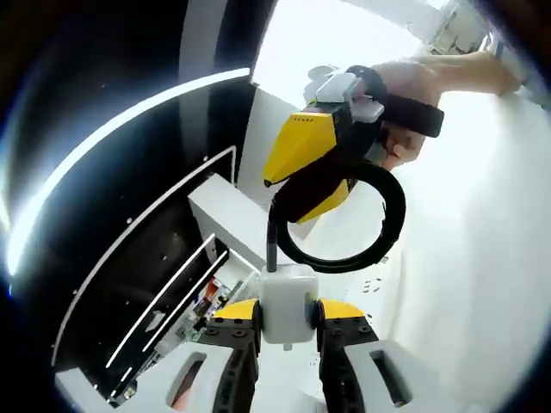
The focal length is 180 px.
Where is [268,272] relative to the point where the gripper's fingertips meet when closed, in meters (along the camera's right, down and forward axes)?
(-0.006, -0.018, -0.023)

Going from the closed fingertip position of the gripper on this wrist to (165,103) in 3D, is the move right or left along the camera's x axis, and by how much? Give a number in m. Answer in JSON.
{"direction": "left", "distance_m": 1.350}

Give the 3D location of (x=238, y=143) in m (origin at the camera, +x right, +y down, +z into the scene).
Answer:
(-0.849, -1.354, 3.131)

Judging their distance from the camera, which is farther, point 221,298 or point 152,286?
point 221,298

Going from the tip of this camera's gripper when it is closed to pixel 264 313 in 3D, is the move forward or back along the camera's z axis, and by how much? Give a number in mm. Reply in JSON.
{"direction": "back", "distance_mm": 30}

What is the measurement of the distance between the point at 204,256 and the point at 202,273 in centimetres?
59.8

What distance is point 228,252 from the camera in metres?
5.13

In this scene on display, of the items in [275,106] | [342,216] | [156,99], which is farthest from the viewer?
[275,106]

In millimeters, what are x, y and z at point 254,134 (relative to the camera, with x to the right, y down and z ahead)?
(-503, -1400, 2890)

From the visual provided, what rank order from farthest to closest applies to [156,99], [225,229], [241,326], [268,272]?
[225,229] → [156,99] → [268,272] → [241,326]

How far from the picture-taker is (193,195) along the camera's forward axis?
2860 millimetres

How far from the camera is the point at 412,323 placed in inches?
4.35

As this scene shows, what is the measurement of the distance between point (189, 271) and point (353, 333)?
5.30 m

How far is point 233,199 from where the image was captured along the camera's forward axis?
3064 mm

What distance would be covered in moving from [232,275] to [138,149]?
4196 millimetres

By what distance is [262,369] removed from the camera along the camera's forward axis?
0.27m

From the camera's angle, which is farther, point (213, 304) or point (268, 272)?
point (213, 304)

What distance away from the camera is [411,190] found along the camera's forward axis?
270 mm

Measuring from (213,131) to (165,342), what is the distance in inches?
218.42

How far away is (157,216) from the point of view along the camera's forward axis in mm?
2565

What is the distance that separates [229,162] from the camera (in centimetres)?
336.1

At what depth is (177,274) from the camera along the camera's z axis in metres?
3.95

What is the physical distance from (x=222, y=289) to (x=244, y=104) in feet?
14.99

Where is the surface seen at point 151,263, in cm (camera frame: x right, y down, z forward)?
(-273.8, 99.6, 296.4)

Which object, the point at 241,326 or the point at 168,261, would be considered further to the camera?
the point at 168,261

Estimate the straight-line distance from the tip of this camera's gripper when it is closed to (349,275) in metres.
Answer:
0.20

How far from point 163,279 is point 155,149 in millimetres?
3264
